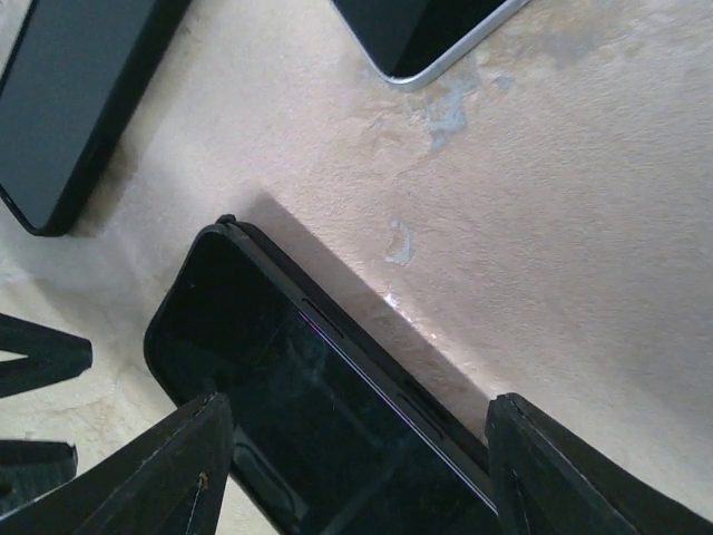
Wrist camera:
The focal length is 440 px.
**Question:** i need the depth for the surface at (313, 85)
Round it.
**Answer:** Approx. 0.15m

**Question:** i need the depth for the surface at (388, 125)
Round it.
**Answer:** Approx. 0.14m

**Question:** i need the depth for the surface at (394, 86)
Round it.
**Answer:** Approx. 0.14m

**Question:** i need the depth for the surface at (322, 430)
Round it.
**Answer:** Approx. 0.14m

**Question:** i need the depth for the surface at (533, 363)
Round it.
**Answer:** Approx. 0.13m

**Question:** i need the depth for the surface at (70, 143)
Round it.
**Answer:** Approx. 0.19m

